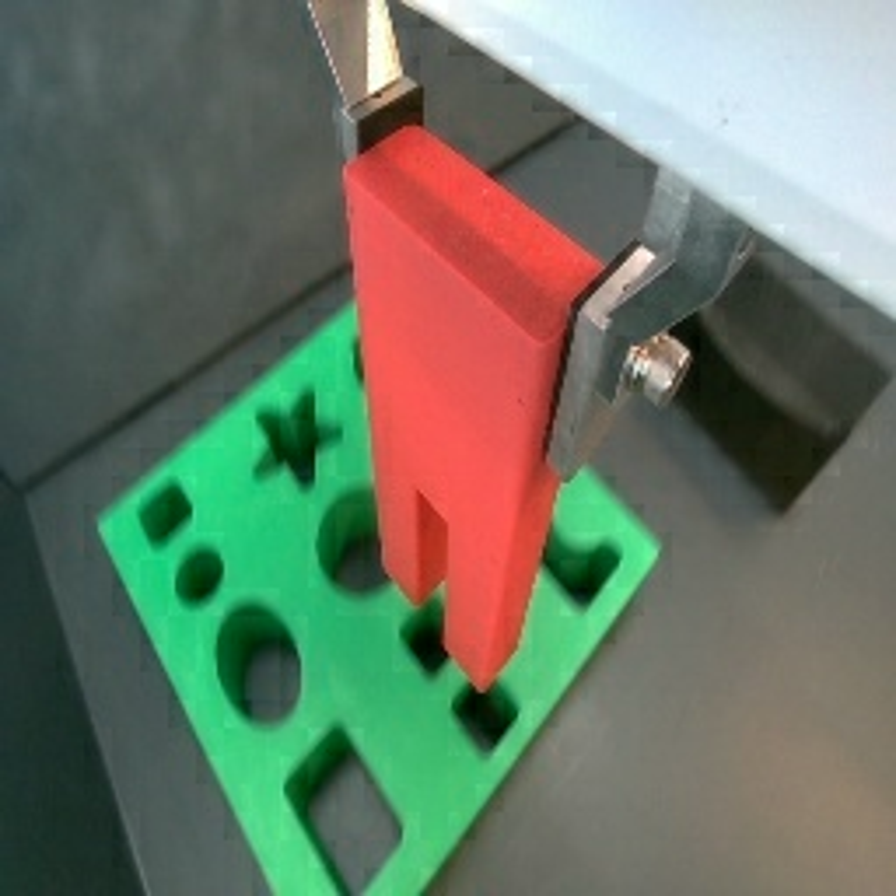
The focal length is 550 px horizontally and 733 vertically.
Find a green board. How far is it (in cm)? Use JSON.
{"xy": [246, 544], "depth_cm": 30.8}
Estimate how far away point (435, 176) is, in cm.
13.3
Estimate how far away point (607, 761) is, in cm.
30.8
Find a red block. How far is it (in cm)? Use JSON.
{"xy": [463, 295], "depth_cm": 12.0}
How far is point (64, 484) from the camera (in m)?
0.380
